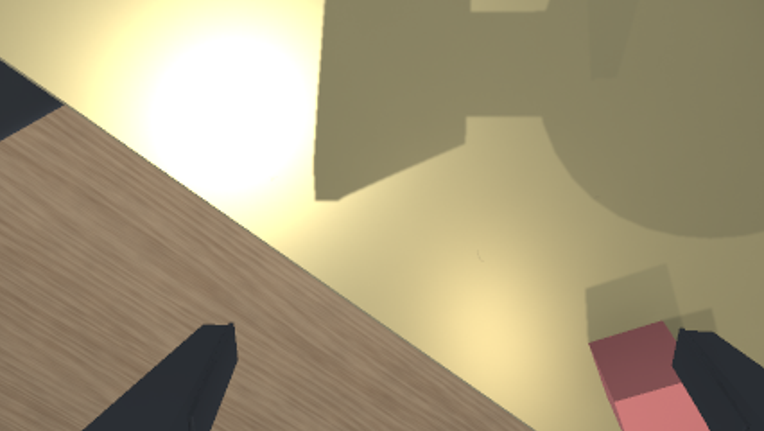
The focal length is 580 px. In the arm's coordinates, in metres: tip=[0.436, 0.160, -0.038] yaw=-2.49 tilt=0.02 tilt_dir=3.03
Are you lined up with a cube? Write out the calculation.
Cube: at (648, 390)
Where the gripper would land: (439, 227)
Error right in the image ≈ 0.056 m
Error up in the image ≈ -0.036 m
Image right, in the arm's axes = (cos(yaw), sin(yaw)) = (cos(-2.49), sin(-2.49)) = (-0.795, -0.606)
Image up, in the arm's axes = (-sin(yaw), cos(yaw)) = (0.606, -0.795)
Move = error right · image right + error up · image up = 0.056 · (-0.795, -0.606) + (-0.036) · (0.606, -0.795) = (-0.066, -0.005) m
New position = tip + move = (0.436, 0.160) + (-0.066, -0.005) = (0.370, 0.155) m
Distance to move = √((-0.066)² + (-0.005)²) = 0.066 m
Lined up (within 0.02 m)? 0.066 ≥ 0.02, so no
